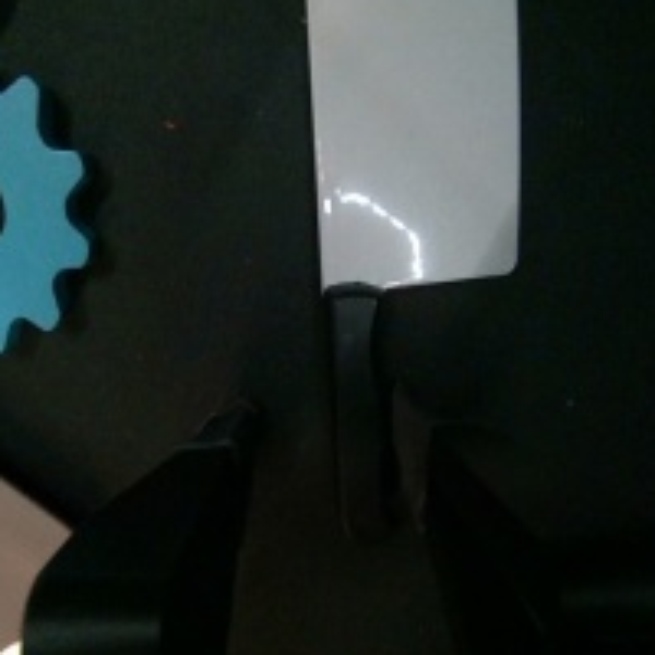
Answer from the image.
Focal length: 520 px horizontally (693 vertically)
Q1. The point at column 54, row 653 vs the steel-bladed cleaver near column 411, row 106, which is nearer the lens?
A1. The point at column 54, row 653

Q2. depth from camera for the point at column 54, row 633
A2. About 6.8 centimetres

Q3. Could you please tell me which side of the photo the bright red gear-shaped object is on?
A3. The gear-shaped object is on the left, but it is blue rather than red.

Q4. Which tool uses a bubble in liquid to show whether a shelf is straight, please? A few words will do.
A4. A spirit level

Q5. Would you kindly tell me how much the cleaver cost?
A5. I'm sorry, but the photo doesn't show what the cleaver cost.

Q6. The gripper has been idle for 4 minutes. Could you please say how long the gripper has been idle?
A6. The gripper has been idle for 4 minutes.

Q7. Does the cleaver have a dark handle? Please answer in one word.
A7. Yes

